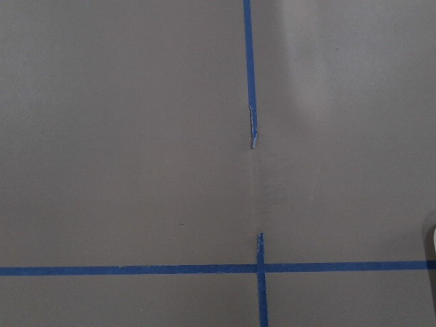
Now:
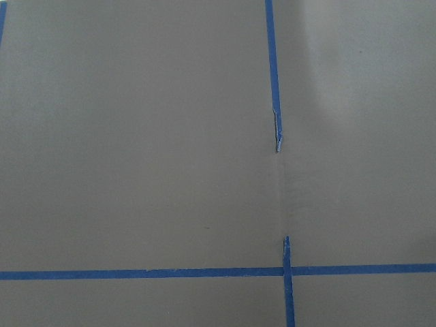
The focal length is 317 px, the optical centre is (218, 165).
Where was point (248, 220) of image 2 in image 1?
[222, 217]
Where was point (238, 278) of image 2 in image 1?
[211, 275]
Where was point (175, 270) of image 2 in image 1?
[148, 266]
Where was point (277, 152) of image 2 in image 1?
[252, 148]
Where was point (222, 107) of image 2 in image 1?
[198, 103]
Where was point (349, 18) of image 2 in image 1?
[327, 15]
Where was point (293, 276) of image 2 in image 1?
[266, 273]
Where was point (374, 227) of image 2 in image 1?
[347, 224]
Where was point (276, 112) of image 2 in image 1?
[252, 109]
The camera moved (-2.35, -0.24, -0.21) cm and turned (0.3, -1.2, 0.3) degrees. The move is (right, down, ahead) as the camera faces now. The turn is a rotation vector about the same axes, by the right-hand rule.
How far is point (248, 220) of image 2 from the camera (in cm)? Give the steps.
In image 1: (222, 217)
Lens distortion: small
With the camera's turn undone = (222, 217) rotated by (-0.3, 1.2, -0.3) degrees = (229, 219)
Shift in x = 229 - 248 = -19 px
Pixels from centre = 229 - 218 = 11 px
Depth = (focal length · move right - pixels from centre · move ahead) / shift = (317 · (-2.35) - 11 · (-0.21)) / (-19) = (-744.95 - (-2.31)) / (-19) = -742.64 / (-19) = 39.1 cm
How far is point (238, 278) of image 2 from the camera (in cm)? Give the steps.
In image 1: (211, 275)
Lens distortion: small
With the camera's turn undone = (211, 275) rotated by (-0.3, 1.2, -0.3) degrees = (218, 277)
Shift in x = 218 - 238 = -20 px
Pixels from centre = 218 - 218 = 0 px
Depth = (focal length · move right - pixels from centre · move ahead) / shift = (317 · (-2.35) - 0 · (-0.21)) / (-20) = (-744.95 - 0) / (-20) = -744.95 / (-20) = 37.2 cm
